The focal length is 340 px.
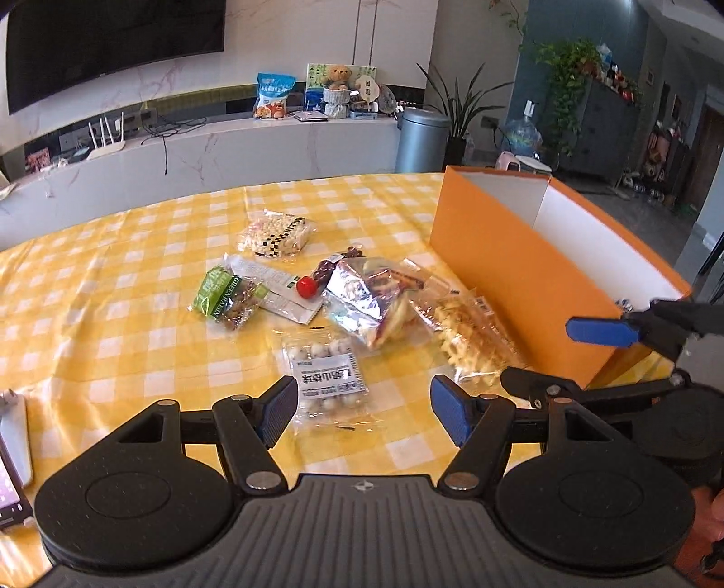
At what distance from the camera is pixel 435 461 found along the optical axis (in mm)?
237

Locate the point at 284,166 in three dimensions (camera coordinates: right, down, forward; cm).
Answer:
(-39.7, -64.8, 150.6)

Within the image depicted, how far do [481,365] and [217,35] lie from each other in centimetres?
167.7

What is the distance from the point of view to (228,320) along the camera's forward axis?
304 millimetres

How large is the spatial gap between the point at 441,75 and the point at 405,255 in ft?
6.270

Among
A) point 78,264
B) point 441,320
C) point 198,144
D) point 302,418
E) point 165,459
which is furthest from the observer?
point 198,144

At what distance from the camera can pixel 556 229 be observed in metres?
0.482

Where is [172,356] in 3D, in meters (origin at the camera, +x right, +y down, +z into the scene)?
(-0.183, 0.051, 0.279)

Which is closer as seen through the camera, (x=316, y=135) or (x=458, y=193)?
(x=458, y=193)

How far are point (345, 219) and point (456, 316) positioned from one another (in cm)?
27.2

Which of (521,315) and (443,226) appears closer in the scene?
(521,315)

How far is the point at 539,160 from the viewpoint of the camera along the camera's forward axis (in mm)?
2055

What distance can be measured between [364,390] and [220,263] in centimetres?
24.7

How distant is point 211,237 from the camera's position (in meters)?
0.432

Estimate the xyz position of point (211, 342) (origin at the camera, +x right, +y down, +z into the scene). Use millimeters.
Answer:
(-148, 38, 298)

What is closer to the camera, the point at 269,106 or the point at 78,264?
the point at 78,264

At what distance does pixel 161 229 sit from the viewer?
440 mm

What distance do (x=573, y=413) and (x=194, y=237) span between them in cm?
47.7

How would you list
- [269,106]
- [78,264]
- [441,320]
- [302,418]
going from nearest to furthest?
[302,418], [441,320], [78,264], [269,106]

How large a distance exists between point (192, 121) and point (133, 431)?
1.801m

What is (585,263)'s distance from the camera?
1.447ft

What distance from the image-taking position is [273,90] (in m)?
1.407

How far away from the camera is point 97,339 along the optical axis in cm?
27.6
